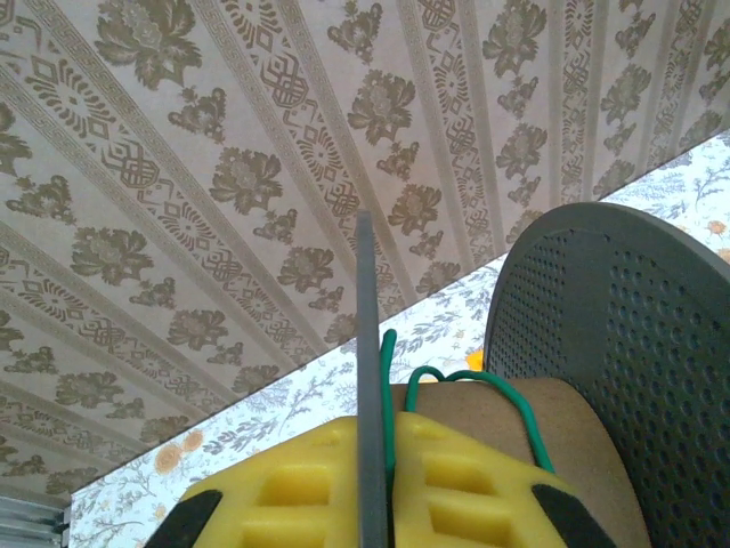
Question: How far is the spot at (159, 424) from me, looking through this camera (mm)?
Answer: Around 589 mm.

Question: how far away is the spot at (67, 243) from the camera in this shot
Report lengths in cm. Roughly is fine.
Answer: Around 38 cm.

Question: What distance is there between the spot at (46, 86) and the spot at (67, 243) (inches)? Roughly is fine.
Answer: Around 5 in.

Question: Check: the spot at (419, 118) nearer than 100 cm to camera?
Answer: Yes.

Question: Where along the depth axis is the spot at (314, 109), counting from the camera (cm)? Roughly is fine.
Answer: Around 38 cm.

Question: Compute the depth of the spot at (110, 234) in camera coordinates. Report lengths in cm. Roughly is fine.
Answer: Around 39 cm.

